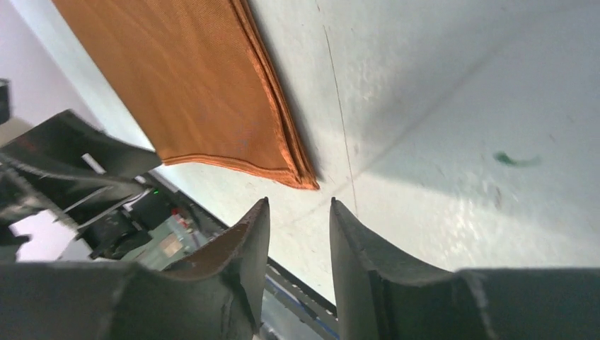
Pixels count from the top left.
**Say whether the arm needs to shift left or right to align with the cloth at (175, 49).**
Left

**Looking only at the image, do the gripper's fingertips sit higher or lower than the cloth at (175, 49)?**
Lower

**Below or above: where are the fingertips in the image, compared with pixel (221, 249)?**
Above

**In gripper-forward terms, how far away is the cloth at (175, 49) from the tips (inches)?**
Approximately 4.3in

